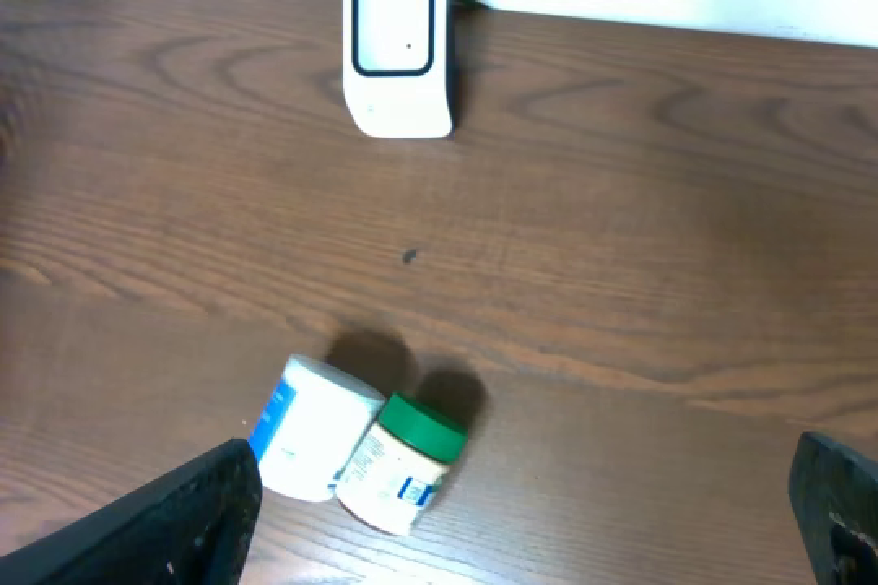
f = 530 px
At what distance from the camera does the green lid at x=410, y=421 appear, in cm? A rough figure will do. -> Its depth is about 38 cm.
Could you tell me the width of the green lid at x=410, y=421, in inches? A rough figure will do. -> 1 in or so.
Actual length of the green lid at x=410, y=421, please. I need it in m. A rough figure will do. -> Around 0.06 m long.
